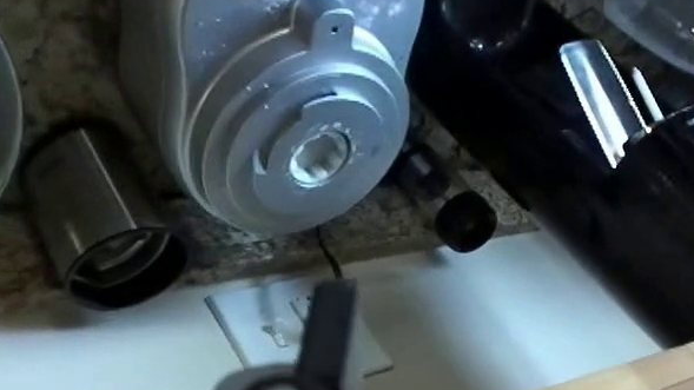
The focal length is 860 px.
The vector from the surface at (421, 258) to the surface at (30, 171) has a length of 0.376 meters.
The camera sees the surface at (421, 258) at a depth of 0.885 meters.
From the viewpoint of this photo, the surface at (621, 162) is 0.670 meters away.
